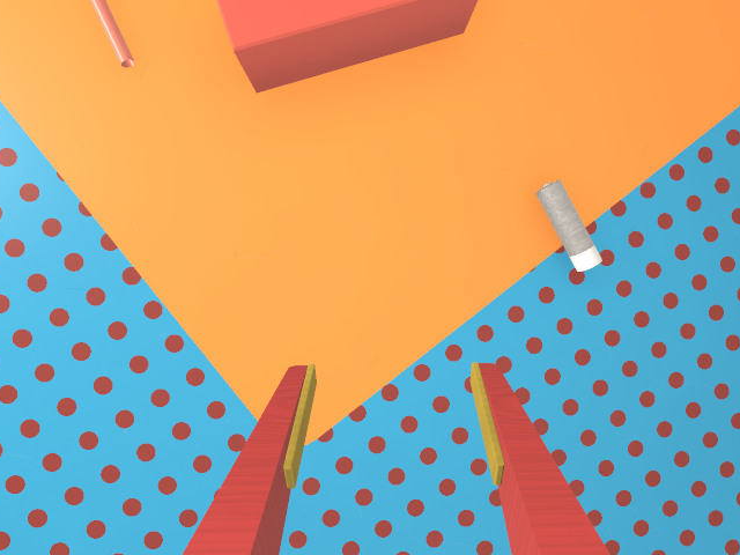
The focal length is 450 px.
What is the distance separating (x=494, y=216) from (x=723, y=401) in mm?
174

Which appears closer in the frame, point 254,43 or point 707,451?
point 254,43

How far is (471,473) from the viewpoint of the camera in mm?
249

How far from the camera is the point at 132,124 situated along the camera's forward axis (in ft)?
0.800

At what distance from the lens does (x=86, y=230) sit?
24.4 centimetres

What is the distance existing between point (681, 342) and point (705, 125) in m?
0.127

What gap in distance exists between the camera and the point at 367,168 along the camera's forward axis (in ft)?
0.810

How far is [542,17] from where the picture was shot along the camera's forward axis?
0.817 feet

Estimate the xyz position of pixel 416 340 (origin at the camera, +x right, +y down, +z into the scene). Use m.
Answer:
(0.026, 0.035, 0.248)

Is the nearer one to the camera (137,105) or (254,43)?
(254,43)

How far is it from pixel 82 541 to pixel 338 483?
0.133 m

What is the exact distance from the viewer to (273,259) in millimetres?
246

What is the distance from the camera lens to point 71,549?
0.800 ft

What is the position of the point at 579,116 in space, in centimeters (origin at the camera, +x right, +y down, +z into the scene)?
(11.9, -9.1, 25.0)

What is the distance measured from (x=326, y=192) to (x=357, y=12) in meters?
0.086

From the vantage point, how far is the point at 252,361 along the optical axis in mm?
246

